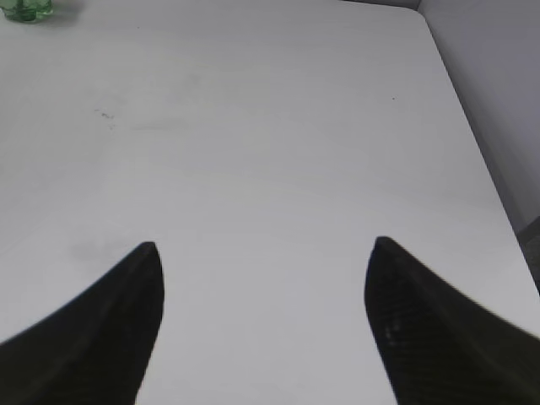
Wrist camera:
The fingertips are 199 mm off the work surface.
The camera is 310 mm above the work surface.
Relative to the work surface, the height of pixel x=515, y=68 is 56 mm.
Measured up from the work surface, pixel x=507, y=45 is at 64 mm.
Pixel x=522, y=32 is 85 mm above the work surface.
